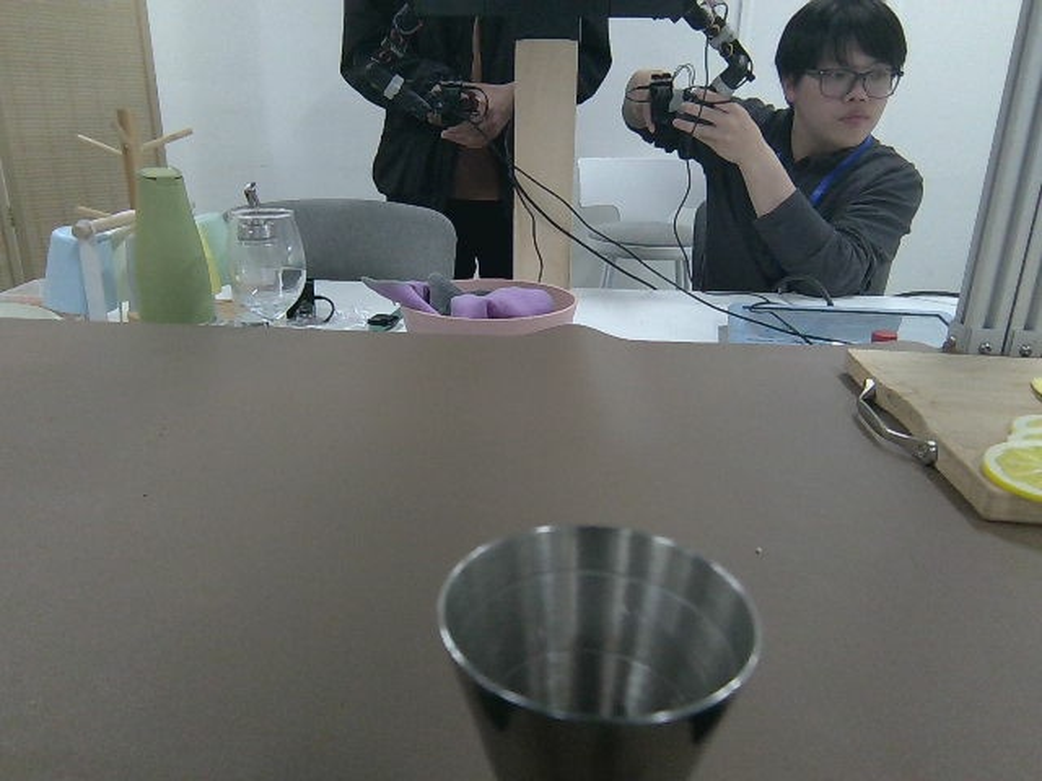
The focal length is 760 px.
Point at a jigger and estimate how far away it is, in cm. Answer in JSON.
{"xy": [596, 650], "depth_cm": 13.5}
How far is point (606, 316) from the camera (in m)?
1.159
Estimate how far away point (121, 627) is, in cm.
28.7
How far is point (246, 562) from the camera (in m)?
0.330
